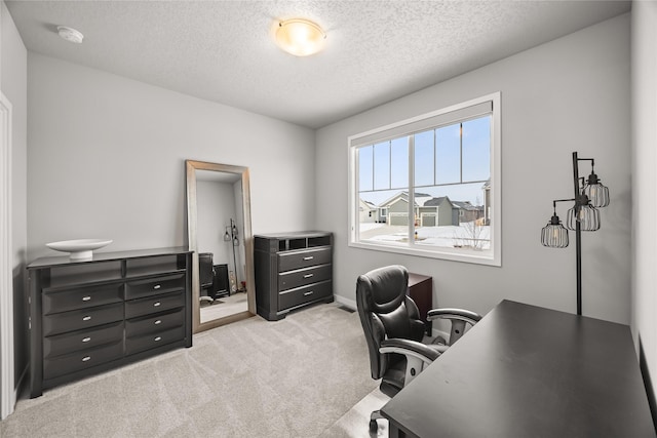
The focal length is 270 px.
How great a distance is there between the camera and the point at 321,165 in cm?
456

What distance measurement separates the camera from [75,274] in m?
2.33

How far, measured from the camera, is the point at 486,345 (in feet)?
4.45

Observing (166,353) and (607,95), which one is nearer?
(607,95)

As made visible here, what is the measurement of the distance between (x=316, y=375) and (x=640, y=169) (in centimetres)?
257

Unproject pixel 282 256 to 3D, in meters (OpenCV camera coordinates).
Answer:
(-0.60, 0.50, 3.59)

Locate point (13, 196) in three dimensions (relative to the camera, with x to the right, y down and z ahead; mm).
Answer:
(-2398, -172, 2074)

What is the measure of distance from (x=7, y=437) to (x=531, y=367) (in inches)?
117

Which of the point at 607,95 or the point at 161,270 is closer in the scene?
the point at 607,95

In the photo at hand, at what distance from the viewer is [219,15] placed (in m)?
1.99

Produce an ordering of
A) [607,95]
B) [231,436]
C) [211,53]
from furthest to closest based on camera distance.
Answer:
[211,53]
[607,95]
[231,436]

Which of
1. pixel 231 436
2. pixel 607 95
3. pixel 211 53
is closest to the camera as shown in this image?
pixel 231 436

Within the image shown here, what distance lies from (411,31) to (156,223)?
3.15m

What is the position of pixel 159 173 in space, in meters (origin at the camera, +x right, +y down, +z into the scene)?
(-1.93, -0.52, 3.11)

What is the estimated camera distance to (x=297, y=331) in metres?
3.17

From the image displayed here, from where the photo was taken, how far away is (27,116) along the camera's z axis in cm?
238

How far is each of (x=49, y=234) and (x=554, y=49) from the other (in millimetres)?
4679

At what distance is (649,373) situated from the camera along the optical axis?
112 cm

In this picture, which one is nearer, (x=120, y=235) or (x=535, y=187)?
(x=535, y=187)

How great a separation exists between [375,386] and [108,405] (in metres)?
1.97

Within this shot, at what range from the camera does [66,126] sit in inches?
101

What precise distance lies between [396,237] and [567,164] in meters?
1.91

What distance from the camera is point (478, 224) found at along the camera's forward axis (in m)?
2.85
